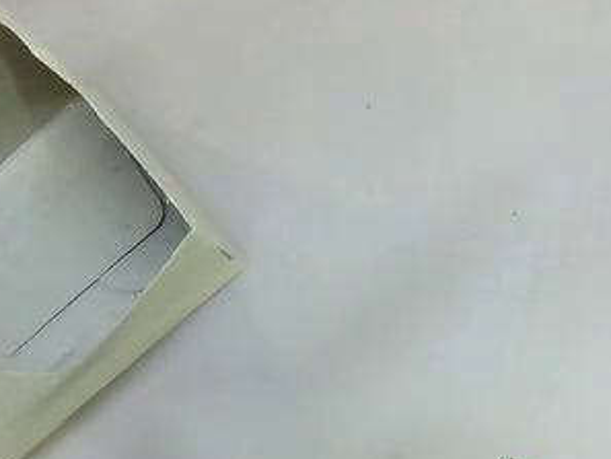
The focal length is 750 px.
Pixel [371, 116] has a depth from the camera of 24.9 cm.
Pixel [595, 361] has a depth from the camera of 23.2 cm.
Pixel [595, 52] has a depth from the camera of 25.0 cm.
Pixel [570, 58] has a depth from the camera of 25.0 cm.
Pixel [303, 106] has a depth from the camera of 25.1 cm.
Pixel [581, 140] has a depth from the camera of 24.5 cm.
